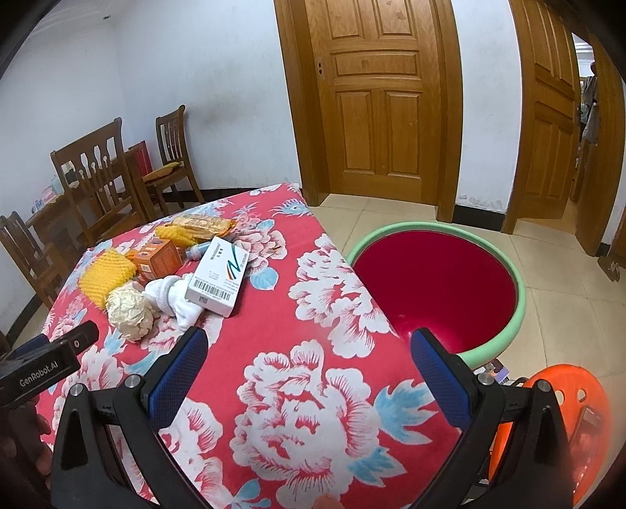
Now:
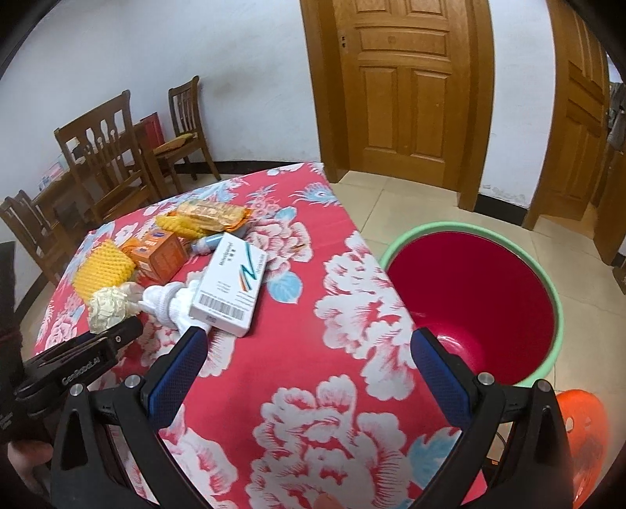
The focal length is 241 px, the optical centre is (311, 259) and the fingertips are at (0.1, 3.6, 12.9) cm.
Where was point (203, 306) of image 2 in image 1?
[197, 288]
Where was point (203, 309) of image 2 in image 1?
[197, 290]
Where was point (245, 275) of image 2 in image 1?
[231, 267]
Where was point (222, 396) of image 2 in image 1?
[211, 363]
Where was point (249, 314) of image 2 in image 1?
[234, 297]
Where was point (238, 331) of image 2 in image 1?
[225, 310]
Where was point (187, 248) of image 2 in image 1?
[182, 255]
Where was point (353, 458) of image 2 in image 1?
[324, 408]
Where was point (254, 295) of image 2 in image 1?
[238, 283]
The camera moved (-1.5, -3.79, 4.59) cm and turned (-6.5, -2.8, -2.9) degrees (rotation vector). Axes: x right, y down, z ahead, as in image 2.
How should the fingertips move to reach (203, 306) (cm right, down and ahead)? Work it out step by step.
Same point in image 1: (197, 288)
Lens distortion: small
Corrected for the turn = (197, 288) rotated by (6.5, 2.8, 2.9) degrees = (211, 255)
Shift in y = 255 - 306 = -51 px
Pixels from centre = 255 - 259 = -4 px
Depth = (focal length * move down - pixels from centre * move ahead) / shift = (241 * (-3.79) - (-4) * 4.59) / (-51) = (-913.39 - (-18.36)) / (-51) = -895.03 / (-51) = 17.5 cm
Right of the camera ~ -8.5 cm
Down from the camera ~ 3.7 cm
From the fingertips = (right, down, depth) - fingertips = (-8.5, 3.7, 17.5) - (0.1, 3.6, 12.9) = (-8.6, 0.1, 4.6) cm
Between the fingers? no
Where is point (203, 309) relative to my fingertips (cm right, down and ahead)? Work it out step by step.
Same point in image 1: (197, 290)
Lens distortion: small
Corrected for the turn = (197, 290) rotated by (6.5, 2.8, 2.9) degrees = (211, 257)
Shift in y = 257 - 309 = -52 px
Pixels from centre = 257 - 259 = -2 px
Depth = (focal length * move down - pixels from centre * move ahead) / shift = (241 * (-3.79) - (-2) * 4.59) / (-52) = (-913.39 - (-9.18)) / (-52) = -904.21 / (-52) = 17.4 cm
Right of the camera ~ -8.5 cm
Down from the camera ~ 3.9 cm
From the fingertips = (right, down, depth) - fingertips = (-8.5, 3.9, 17.4) - (0.1, 3.6, 12.9) = (-8.6, 0.3, 4.5) cm
Between the fingers? no
